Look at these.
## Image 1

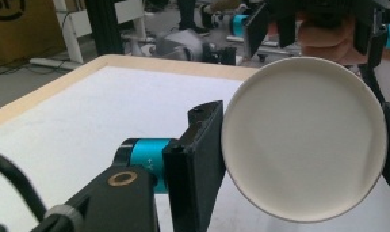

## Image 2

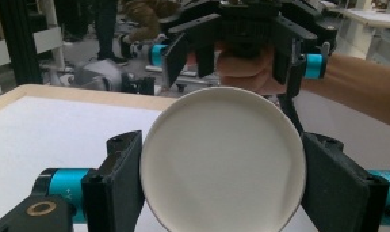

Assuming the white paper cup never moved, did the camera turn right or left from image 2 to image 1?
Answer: left
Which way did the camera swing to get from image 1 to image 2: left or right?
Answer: right
